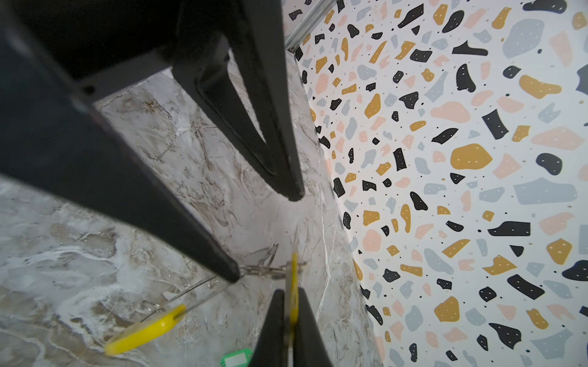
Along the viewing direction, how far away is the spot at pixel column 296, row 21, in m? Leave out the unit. 0.714
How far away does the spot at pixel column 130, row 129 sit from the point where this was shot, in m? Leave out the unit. 0.313
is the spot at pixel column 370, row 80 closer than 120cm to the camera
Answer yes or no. Yes
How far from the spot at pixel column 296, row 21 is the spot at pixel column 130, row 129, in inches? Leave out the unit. 25.8
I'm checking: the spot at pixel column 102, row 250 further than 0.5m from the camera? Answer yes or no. No
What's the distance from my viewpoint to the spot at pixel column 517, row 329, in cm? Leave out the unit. 39.5
